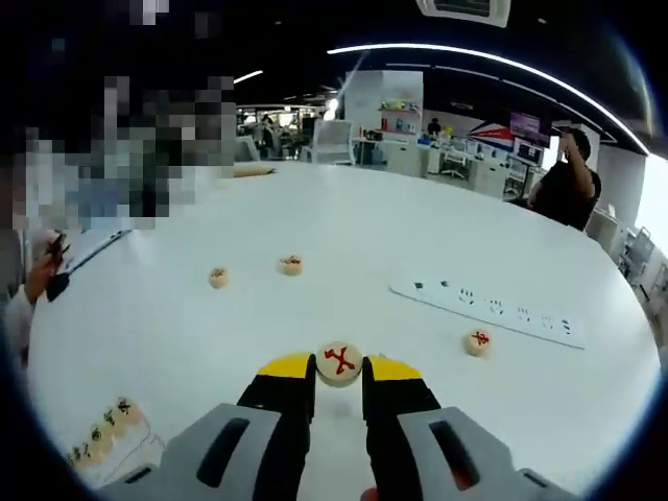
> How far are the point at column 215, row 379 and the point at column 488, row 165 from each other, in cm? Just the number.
297.6
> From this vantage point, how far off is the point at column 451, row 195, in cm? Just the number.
56.9
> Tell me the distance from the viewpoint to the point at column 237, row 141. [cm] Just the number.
112.8
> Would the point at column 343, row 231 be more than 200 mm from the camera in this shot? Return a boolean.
True
